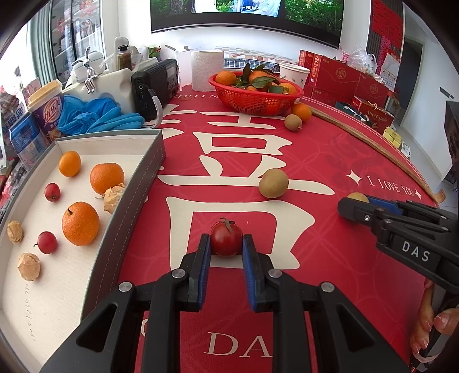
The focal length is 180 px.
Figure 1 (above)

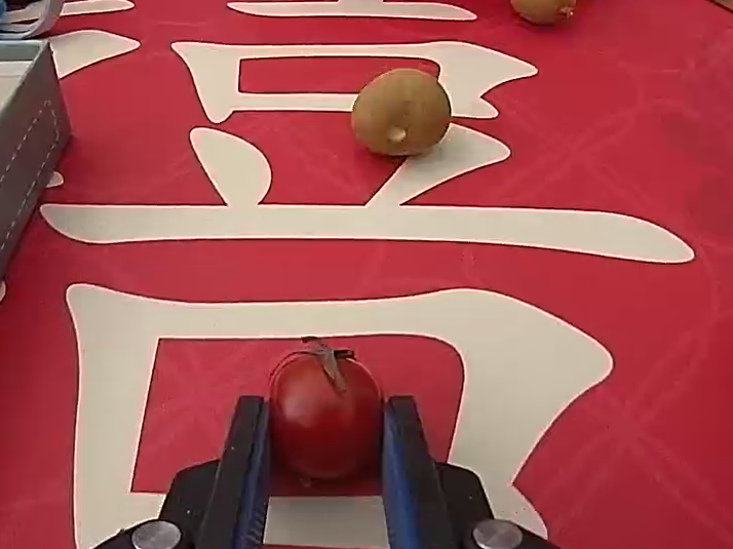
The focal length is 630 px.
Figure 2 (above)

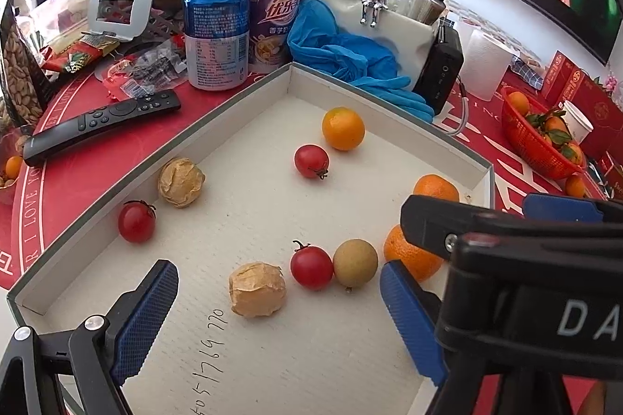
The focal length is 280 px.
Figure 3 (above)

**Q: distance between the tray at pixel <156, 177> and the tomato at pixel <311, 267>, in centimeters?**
Around 10.9 cm.

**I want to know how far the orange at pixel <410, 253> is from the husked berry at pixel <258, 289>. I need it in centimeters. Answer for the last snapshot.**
Roughly 8.4 cm in a straight line.

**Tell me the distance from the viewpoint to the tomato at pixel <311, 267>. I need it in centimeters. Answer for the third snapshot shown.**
Its depth is about 14.1 cm.

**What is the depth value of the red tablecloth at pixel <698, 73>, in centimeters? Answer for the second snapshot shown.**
I'd say 22.4 cm.

